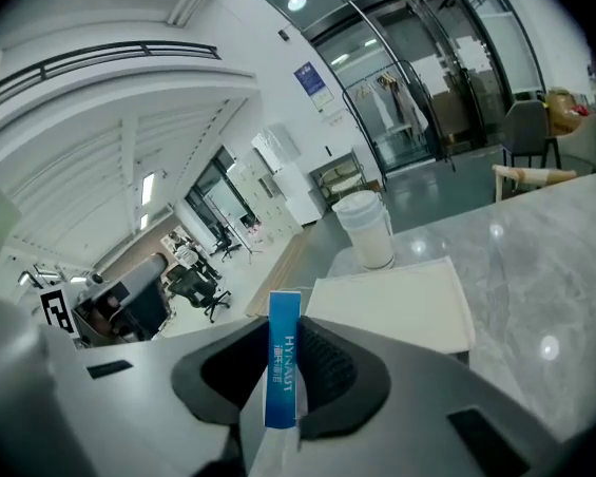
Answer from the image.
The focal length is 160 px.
Where in the image can you see a pale slab? If something is missing from the image, reply 'absent'. Answer: column 395, row 305
